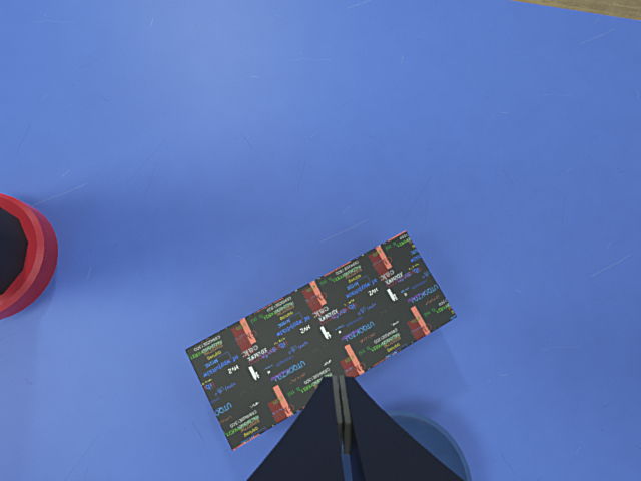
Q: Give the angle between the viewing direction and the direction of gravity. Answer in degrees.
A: 14°.
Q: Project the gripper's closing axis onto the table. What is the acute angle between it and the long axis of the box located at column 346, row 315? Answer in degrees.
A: 29°.
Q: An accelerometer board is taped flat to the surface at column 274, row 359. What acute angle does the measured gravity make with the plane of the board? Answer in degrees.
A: 90°.
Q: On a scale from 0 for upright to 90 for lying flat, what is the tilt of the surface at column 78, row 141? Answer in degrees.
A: 90°.
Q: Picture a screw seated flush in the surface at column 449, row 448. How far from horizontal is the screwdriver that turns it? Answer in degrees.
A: 22°.
